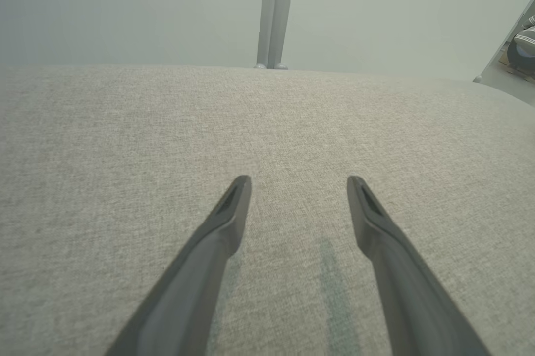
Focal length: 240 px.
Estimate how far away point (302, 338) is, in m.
0.093
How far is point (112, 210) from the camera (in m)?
0.112
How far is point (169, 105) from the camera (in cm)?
18.0
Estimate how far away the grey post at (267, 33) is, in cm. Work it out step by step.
Actual span ≈ 6.0 cm
Endpoints: (258, 33), (285, 34)
Apparent span = √((285 - 258)² + (34 - 33)²) = 27 px
Distance from the camera = focal length · actual span / apparent span = 240 · 6.0 / 27 = 53.3 cm
